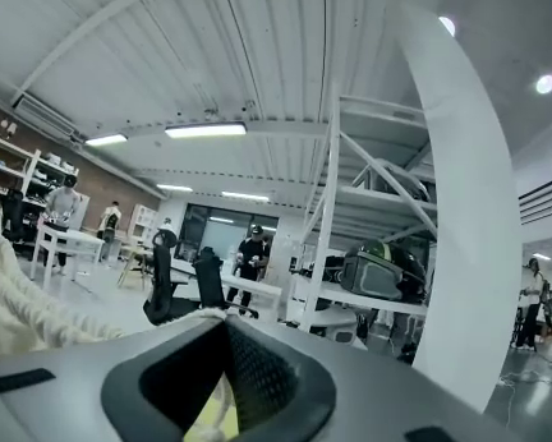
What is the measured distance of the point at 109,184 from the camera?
3880mm

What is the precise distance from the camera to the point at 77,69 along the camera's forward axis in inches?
49.81

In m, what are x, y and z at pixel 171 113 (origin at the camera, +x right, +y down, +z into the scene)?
(-1.496, -1.668, 2.391)

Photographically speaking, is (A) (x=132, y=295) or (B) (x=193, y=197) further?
(B) (x=193, y=197)

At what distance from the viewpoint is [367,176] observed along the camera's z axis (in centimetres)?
94.1

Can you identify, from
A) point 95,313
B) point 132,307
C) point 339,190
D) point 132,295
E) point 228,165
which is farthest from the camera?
point 228,165

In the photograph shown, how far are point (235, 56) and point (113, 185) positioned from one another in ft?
15.771

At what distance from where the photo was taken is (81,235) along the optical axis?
5.801 feet

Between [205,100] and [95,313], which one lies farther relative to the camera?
[205,100]

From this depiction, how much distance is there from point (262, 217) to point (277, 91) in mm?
3556

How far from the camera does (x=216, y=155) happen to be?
358.9 cm

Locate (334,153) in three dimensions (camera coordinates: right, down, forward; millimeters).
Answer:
(248, -276, 795)

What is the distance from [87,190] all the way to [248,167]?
4043 millimetres

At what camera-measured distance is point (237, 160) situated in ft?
12.212

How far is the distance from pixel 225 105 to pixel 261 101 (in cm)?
48.8

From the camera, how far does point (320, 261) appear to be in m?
0.707

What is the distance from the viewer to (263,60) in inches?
62.27

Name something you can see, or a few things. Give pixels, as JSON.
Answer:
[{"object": "ruffled bag", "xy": [22, 303]}]
